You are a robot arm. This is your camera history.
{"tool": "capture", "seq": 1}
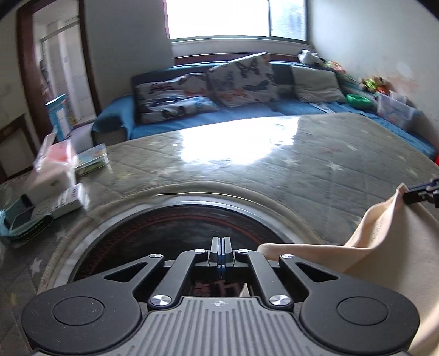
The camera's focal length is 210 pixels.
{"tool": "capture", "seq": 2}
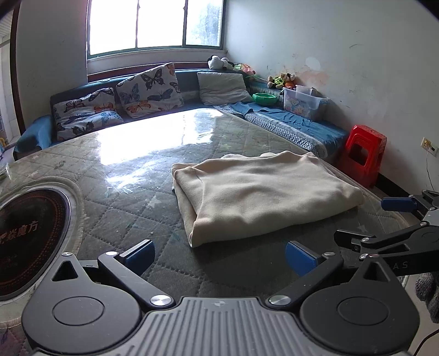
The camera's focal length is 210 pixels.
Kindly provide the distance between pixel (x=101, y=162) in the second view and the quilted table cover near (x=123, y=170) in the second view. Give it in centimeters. 7.2 centimetres
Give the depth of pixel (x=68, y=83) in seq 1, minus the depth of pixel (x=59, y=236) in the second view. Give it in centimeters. 260.1 centimetres
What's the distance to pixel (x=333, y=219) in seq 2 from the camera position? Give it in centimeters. 26.7 centimetres
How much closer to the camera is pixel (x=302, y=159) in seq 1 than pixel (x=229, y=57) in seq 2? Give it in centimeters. 244.1 centimetres
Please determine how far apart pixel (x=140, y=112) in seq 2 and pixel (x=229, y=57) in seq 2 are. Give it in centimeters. 201.5 centimetres
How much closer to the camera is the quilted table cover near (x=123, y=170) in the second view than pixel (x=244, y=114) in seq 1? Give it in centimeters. 113.8 centimetres
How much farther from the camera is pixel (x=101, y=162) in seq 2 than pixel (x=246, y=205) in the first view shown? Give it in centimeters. 11.6 centimetres
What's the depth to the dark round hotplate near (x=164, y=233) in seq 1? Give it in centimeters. 22.3 centimetres
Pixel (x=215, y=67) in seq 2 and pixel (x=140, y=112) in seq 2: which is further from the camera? pixel (x=215, y=67) in seq 2
